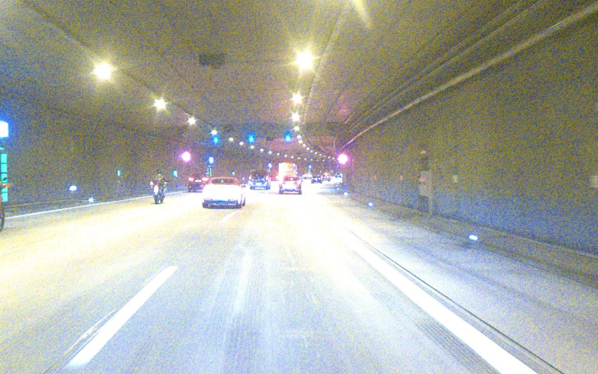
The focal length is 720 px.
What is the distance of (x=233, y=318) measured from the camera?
7790 mm

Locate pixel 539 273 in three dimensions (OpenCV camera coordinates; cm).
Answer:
(394, 135, 1192)

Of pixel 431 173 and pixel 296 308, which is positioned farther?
pixel 431 173

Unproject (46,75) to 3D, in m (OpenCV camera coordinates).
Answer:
(-8.84, -3.73, 24.83)

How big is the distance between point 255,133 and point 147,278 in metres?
58.3

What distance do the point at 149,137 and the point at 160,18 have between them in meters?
39.5

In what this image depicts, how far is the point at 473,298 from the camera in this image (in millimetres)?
9316

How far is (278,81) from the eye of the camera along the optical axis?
28.7 meters

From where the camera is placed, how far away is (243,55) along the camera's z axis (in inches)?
881

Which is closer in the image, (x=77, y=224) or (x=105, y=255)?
(x=105, y=255)

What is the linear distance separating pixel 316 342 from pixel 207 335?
3.53 ft

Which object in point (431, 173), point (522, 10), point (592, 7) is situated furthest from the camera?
point (431, 173)

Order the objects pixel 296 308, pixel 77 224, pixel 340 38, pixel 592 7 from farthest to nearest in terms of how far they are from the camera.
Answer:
pixel 77 224, pixel 340 38, pixel 592 7, pixel 296 308

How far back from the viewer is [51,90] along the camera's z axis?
29.4 m

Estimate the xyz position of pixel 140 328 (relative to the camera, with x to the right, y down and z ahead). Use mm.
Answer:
(-1588, 1354, 7188)

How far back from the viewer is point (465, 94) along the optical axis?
2102cm

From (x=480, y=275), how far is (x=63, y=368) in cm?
749

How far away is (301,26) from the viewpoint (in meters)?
18.2

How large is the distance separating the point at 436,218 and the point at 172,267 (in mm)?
13963

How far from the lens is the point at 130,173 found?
49093 mm

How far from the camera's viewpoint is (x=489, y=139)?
1884 cm

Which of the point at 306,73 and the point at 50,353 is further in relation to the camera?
the point at 306,73

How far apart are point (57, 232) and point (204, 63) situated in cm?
685
